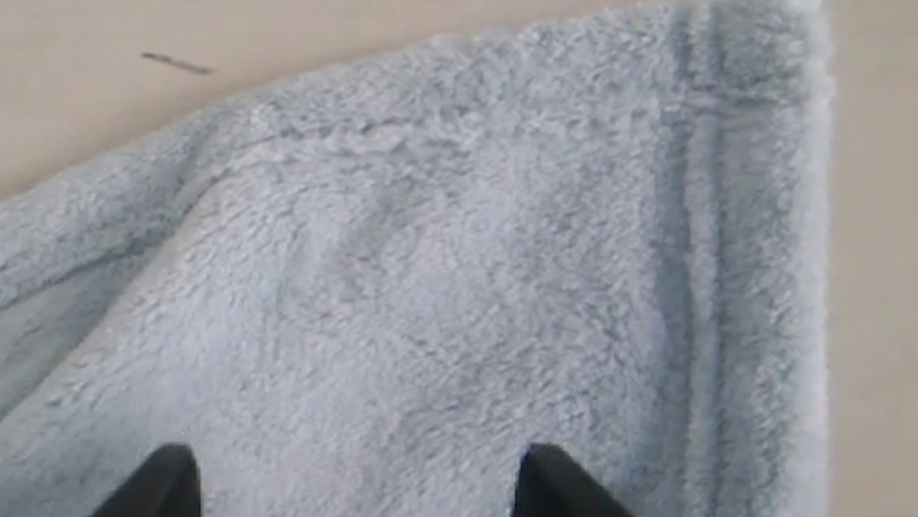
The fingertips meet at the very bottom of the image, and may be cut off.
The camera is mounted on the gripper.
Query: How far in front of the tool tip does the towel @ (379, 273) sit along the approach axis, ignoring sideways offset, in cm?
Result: 6.6 centimetres
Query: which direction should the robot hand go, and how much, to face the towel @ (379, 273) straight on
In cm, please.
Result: 0.5 centimetres right; 0.9 centimetres up
